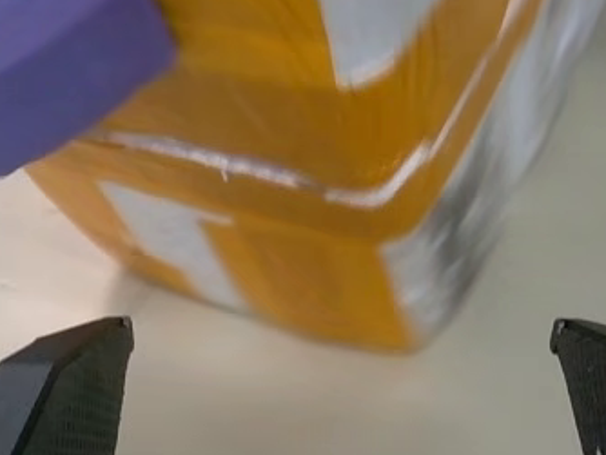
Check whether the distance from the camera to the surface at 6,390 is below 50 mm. No
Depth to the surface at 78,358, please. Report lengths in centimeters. I'd say 8.1 cm.
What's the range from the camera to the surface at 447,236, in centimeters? I'd estimate 20.3 cm.
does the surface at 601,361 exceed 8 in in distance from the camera No
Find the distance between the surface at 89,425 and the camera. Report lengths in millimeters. I'd estimate 83 mm.
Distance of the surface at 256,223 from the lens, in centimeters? The depth is 19.7 cm.
